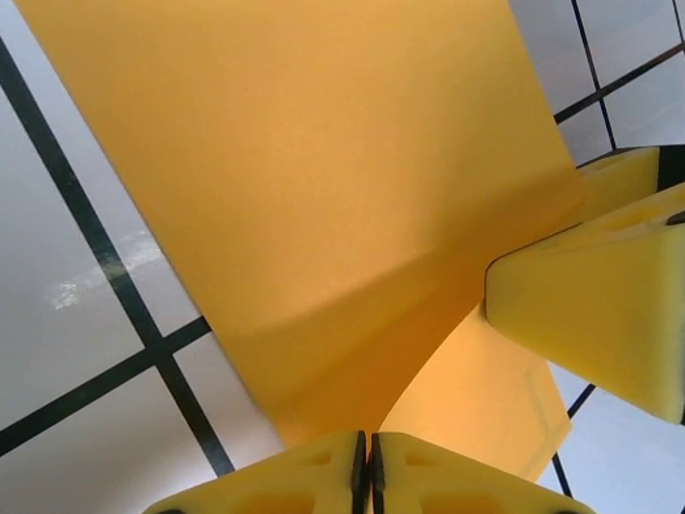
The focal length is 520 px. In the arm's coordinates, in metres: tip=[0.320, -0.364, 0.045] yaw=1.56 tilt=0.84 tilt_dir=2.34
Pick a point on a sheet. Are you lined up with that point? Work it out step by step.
Sheet: at (299, 144)
Where the gripper would land, going straight down: (280, 425)
Offset right in the image ≈ 0.002 m
Offset up in the image ≈ 0.065 m
Image right, in the arm's axes = (cos(yaw), sin(yaw)) = (cos(1.56), sin(1.56)) = (0.011, 1.000)
Image up, in the arm's axes = (-sin(yaw), cos(yaw)) = (-1.000, 0.011)
Move = offset right * image right + offset up * image up = 0.002 * (0.011, 1.000) + 0.065 * (-1.000, 0.011) = (-0.065, 0.003) m
New position = tip + move = (0.320, -0.364) + (-0.065, 0.003) = (0.255, -0.361) m
Distance to move = sqrt((-0.065)^2 + 0.003^2) = 0.065 m
Lined up (within 0.02 m)? 0.065 >= 0.02, so no
